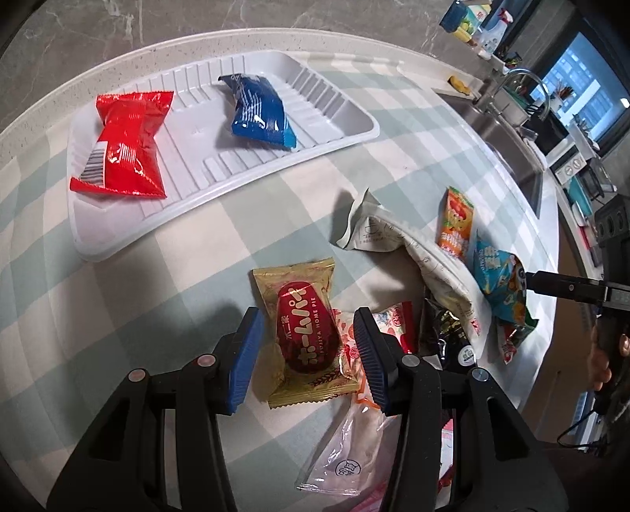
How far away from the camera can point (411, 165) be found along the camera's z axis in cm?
25.1

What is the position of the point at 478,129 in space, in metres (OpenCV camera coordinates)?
(0.749, -0.545, 0.769)

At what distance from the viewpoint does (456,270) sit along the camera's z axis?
15.2 centimetres

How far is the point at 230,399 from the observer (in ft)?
0.205

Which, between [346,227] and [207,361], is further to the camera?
[346,227]

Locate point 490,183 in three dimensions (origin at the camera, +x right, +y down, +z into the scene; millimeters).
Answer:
(308, -118, 313)

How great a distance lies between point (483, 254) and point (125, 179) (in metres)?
0.296

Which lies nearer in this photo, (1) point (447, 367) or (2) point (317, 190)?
(1) point (447, 367)

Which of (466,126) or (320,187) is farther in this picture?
(466,126)

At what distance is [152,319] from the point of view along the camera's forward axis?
12.5 cm

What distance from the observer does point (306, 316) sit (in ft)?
0.419

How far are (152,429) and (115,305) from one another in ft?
0.361

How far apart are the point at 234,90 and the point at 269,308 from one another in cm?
20.9

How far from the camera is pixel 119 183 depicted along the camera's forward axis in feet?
0.405

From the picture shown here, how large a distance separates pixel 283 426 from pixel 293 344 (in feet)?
0.193

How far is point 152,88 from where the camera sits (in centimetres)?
18.0

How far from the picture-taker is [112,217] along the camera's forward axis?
137mm

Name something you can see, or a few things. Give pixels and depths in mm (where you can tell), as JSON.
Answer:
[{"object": "clear bag", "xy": [347, 453]}, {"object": "blue packet", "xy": [262, 110], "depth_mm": 178}, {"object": "white packet", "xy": [394, 232], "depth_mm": 158}, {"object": "sink", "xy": [508, 146]}, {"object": "red oval label", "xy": [307, 335], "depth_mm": 124}, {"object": "white ribbed tray", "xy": [339, 130], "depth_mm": 236}]
